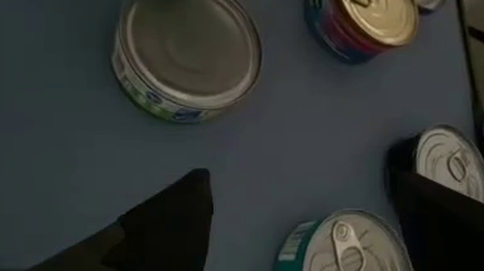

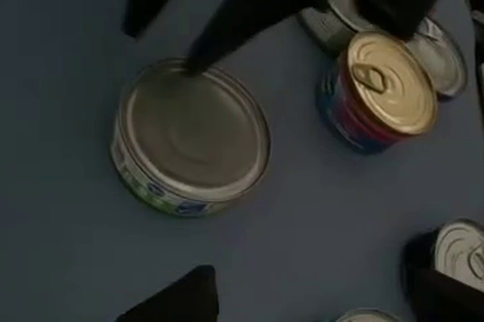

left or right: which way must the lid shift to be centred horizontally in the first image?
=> left
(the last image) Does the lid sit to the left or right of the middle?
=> right
